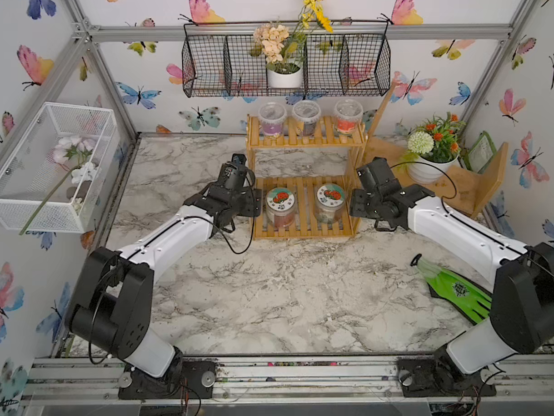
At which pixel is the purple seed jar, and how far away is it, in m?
(272, 115), 0.805 m
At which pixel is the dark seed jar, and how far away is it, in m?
(307, 111), 0.816 m
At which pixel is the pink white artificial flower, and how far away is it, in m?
(70, 151), 0.756 m
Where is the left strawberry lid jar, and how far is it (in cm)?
(279, 202), 92.5 cm
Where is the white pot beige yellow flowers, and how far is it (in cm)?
(282, 46), 83.8 cm
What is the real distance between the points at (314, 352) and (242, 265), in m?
0.28
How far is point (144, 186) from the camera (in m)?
1.09
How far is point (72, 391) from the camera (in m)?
0.75
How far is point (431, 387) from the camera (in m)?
0.74
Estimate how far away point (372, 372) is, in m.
0.77
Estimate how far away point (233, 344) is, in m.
0.80
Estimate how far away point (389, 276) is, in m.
0.91
